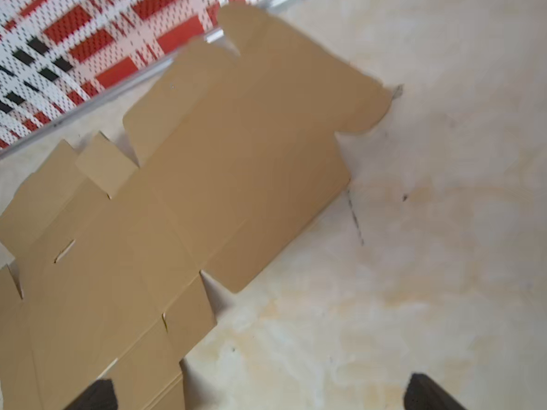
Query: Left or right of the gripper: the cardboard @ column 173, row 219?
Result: left
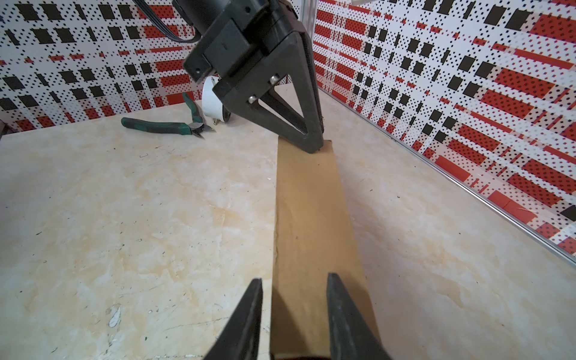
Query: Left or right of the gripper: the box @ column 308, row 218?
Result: right
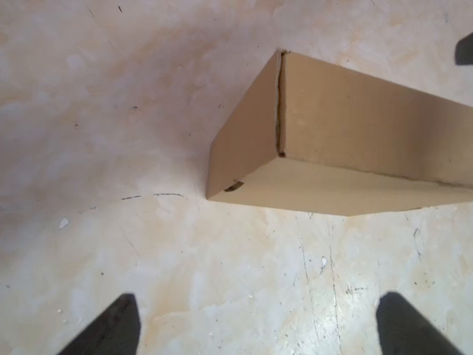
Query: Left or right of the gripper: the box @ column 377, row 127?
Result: right
